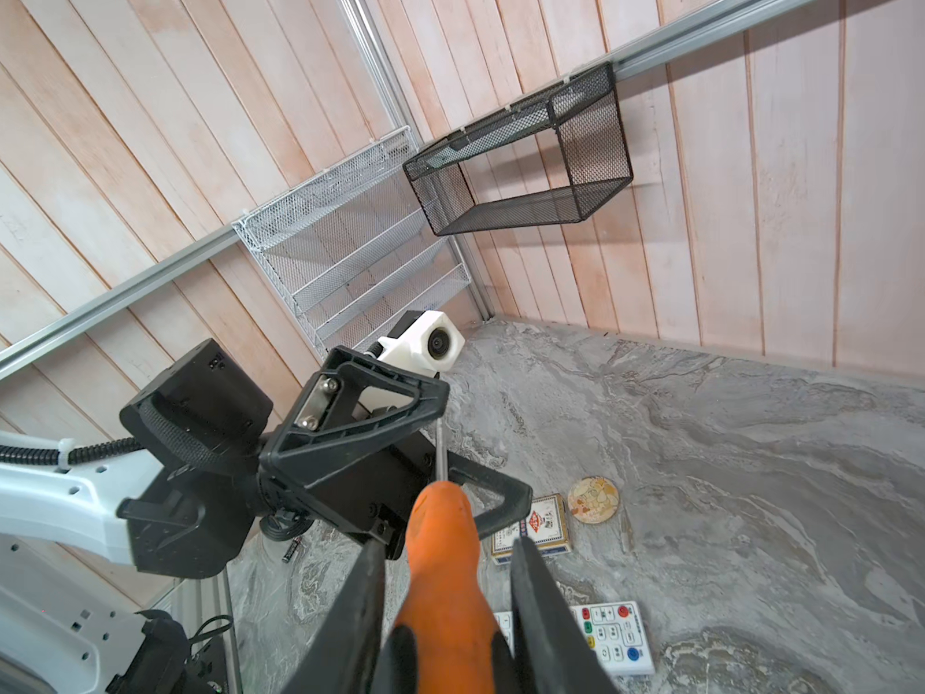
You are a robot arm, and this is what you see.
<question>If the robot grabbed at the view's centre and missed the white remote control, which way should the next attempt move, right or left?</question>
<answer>right</answer>
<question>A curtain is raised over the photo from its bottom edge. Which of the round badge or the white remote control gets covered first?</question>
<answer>the white remote control</answer>
